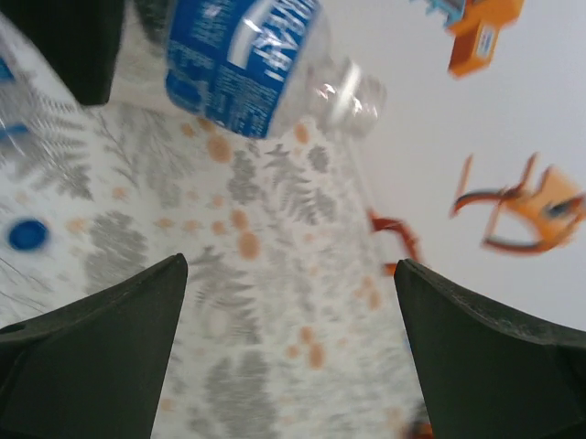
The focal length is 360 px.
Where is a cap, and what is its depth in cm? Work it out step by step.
Position in the image: (27, 234)
Edge pixels: (27, 218), (27, 251)
Span in pixels = 251 − 218 = 33 px
Real span ≈ 3.1 cm
Distance = focal length × real span / span in pixels = 360 × 3.1 / 33 = 33.8 cm
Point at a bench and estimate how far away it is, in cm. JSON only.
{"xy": [276, 303], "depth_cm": 54.3}
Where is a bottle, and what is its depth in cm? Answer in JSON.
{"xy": [243, 59], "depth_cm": 12.8}
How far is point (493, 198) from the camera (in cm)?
63.9
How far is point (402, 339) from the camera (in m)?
0.781
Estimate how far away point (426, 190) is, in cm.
71.2
